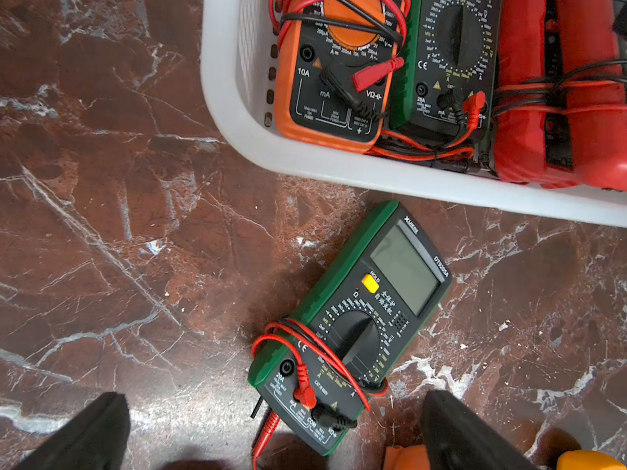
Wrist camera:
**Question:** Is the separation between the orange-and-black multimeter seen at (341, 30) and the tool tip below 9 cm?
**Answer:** no

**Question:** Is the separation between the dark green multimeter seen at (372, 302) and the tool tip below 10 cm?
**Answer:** no

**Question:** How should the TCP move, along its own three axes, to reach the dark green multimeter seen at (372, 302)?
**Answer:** 7.2 cm to the right / 5.5 cm down / 11.7 cm forward

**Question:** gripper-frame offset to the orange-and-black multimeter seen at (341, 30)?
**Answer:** 4.3 cm to the right / 10.8 cm up / 16.7 cm forward

